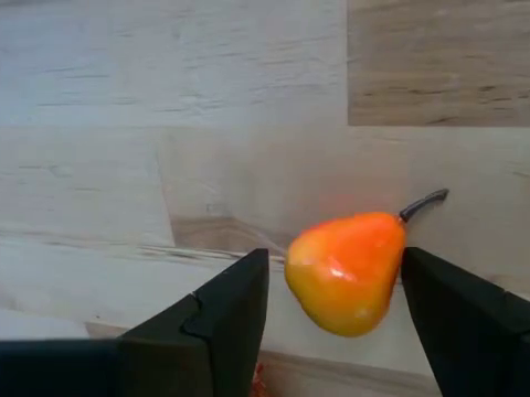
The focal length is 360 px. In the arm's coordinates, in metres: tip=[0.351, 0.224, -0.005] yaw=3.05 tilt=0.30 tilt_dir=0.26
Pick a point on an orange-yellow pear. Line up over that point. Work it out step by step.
Orange-yellow pear: pixel (341, 266)
Spot straight below the gripper: (343, 259)
Offset right in the image ≈ 0.002 m
Offset up in the image ≈ 0.009 m
Image right, in the arm's axes = (cos(yaw), sin(yaw)) = (cos(3.05), sin(3.05)) = (-0.996, 0.091)
Image up, in the arm's axes = (-sin(yaw), cos(yaw)) = (-0.091, -0.996)
Move = offset right · image right + offset up · image up = 0.002 · (-0.996, 0.091) + 0.009 · (-0.091, -0.996) = (-0.003, -0.009) m
Goal = tip + move = (0.351, 0.224) + (-0.003, -0.009) = (0.348, 0.215) m
Length of the move = √((-0.003)² + (-0.009)²) = 0.009 m
Lined up to begin with (within 0.02 m)? 0.009 < 0.02, so yes
